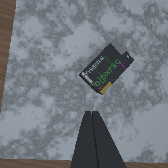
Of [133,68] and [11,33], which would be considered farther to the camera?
[133,68]

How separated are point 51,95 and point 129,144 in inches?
6.55

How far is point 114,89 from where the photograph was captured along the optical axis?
180 mm

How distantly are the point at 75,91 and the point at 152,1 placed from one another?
213mm

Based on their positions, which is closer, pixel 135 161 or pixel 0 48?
pixel 0 48

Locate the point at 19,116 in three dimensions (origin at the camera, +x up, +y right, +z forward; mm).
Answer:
(-50, -99, 156)

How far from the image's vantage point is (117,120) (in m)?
0.183

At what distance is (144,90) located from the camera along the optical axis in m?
0.190

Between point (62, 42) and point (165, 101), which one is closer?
point (62, 42)

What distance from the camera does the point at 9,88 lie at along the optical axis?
0.153 m

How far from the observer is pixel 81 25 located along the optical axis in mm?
167

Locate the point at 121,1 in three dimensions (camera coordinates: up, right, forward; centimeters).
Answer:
(14.1, 6.4, 17.7)

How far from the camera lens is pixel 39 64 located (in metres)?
0.159

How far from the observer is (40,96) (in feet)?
0.526

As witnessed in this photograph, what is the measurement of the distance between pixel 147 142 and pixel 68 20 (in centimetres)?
25.7

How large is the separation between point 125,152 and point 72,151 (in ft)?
0.320

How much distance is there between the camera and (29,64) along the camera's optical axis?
15.6cm
